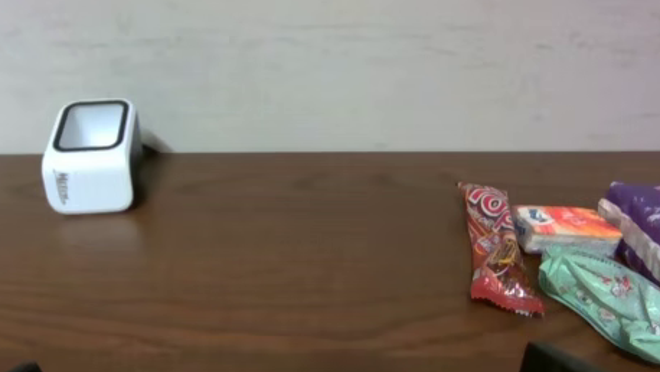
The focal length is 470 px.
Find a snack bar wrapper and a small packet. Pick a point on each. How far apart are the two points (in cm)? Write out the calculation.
Snack bar wrapper: at (500, 286), depth: about 34.3 cm
Small packet: at (639, 317), depth: about 29.8 cm
Gap across the image: about 7.0 cm
Depth gap = 34.3 - 29.8 = 4.5 cm
Straight-line distance = sqrt(gap across the image^2 + depth gap^2) = sqrt(7.0^2 + 4.5^2) = 8.3 cm
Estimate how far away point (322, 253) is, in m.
0.42
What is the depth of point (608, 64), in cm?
53.6
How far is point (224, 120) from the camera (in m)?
0.60
